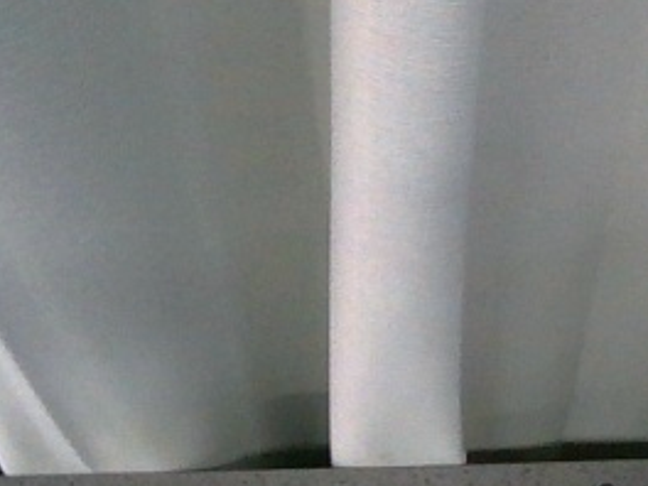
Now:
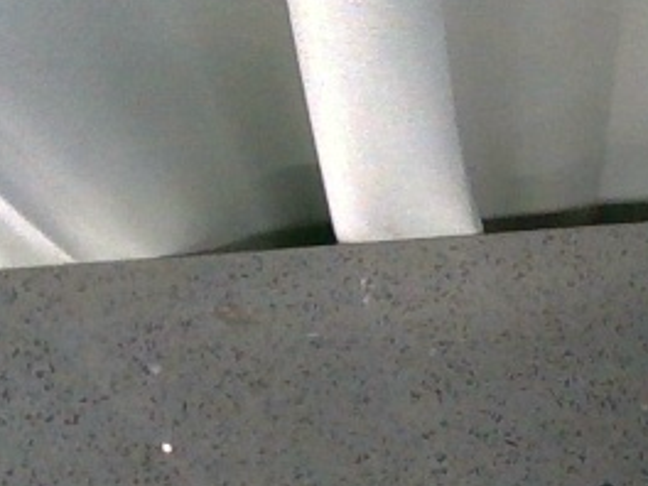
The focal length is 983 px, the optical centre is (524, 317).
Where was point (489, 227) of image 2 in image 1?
[472, 458]
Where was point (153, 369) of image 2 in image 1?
out of view
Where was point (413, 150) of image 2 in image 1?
[418, 388]
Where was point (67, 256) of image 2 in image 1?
[84, 465]
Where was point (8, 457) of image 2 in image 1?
out of view
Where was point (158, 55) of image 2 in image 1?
[203, 294]
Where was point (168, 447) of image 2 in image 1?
out of view
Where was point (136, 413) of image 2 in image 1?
out of view
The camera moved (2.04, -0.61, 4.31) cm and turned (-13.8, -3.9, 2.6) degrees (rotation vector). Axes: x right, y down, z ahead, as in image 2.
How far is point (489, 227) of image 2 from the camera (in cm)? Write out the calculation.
In image 1: (472, 458)
Lens distortion: small
Corrected for the turn = (472, 458) rotated by (13.8, 3.9, -2.6) degrees = (540, 221)
Disparity in x = 540 − 489 = 51 px
Pixels from centre = 540 − 524 = 16 px
Depth = (focal length × move right − pixels from centre × move ahead) ÷ disparity = (983 × 2.04 − 16 × 4.31) ÷ 51 = (2005.32 − 68.96) ÷ 51 = 1936.36 ÷ 51 = 38.0 cm
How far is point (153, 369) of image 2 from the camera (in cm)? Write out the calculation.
In image 1: out of view, so can't triangulate
Estimated depth ≈ 34.3 cm
